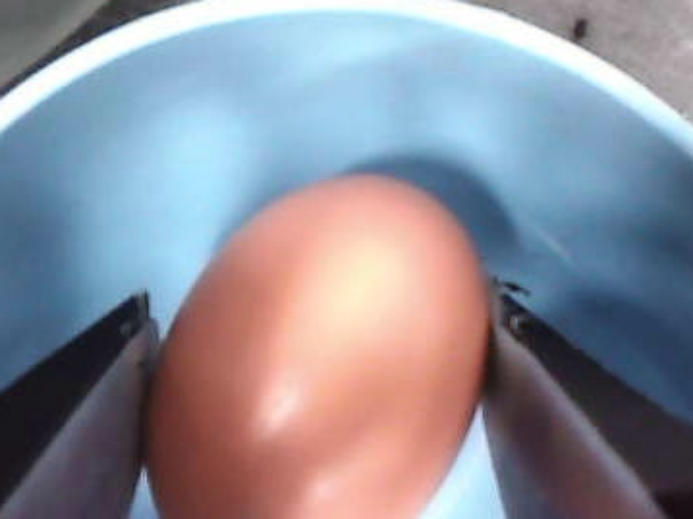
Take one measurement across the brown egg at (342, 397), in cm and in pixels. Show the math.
Real span ≈ 4.1 cm
Edge pixels: (178, 315), (454, 453)
Apparent span = sqrt((454 - 178)^2 + (453 - 315)^2) = 309 px
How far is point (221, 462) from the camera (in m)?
0.104
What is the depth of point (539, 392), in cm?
10.3
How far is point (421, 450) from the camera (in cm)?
10.9
